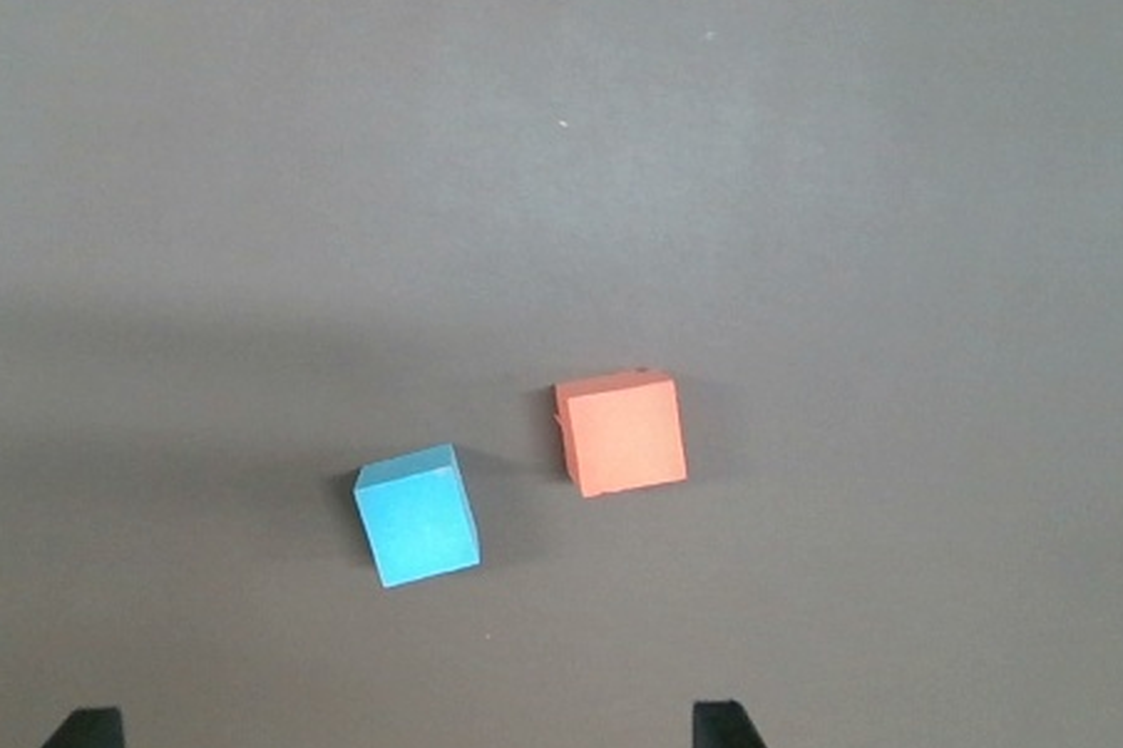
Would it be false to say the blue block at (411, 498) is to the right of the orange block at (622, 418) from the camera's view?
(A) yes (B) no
A
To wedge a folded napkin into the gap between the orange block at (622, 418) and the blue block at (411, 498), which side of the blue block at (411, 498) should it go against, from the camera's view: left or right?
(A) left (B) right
B
